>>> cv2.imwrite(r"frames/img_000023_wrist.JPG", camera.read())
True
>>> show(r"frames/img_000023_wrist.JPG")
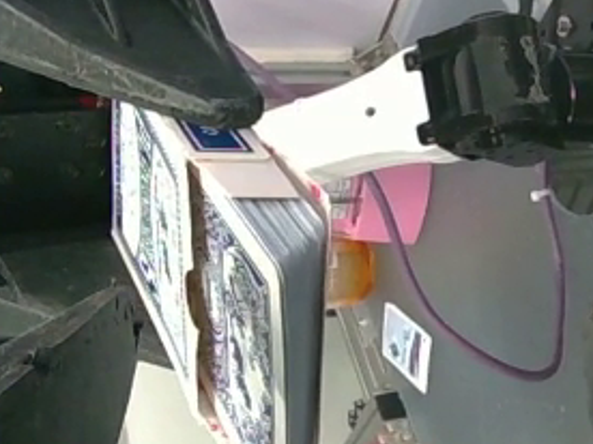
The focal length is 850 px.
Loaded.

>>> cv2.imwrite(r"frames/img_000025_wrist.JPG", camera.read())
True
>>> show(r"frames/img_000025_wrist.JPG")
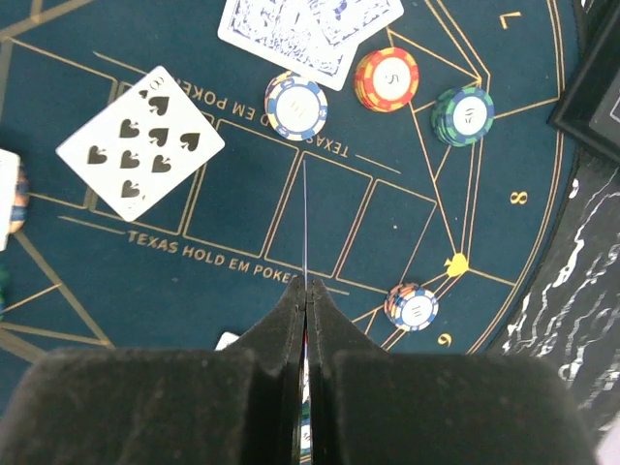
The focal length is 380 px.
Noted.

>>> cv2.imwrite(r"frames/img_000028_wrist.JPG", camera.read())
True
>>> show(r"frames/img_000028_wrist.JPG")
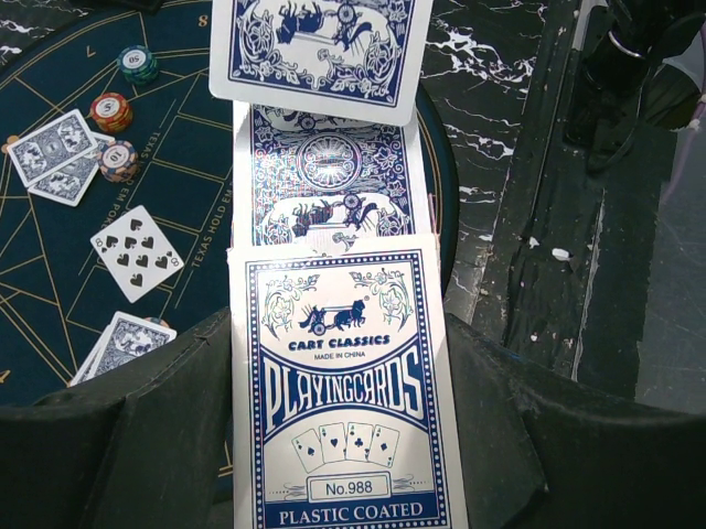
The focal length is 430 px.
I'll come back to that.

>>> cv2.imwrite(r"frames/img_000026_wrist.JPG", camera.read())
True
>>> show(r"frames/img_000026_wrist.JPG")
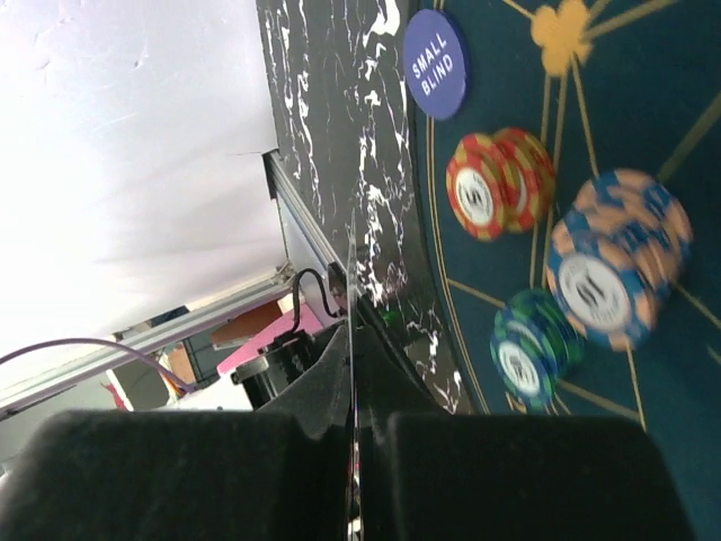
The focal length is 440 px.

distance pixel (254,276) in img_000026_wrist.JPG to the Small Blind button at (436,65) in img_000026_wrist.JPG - 0.704 m
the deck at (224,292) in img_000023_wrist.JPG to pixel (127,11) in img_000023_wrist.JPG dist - 0.083 m
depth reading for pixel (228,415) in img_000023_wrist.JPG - 0.181 m
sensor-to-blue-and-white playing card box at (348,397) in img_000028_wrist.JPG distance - 0.123 m
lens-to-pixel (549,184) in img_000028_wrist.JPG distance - 0.456 m
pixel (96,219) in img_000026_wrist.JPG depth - 0.591 m
